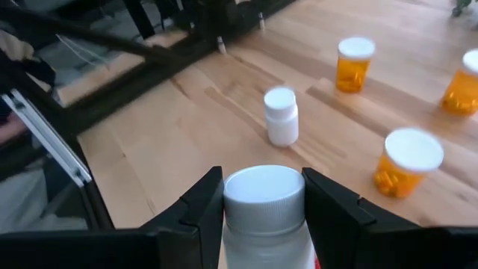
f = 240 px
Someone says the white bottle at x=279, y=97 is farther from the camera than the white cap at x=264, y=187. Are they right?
Yes.

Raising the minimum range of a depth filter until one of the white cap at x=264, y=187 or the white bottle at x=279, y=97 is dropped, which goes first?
The white cap.

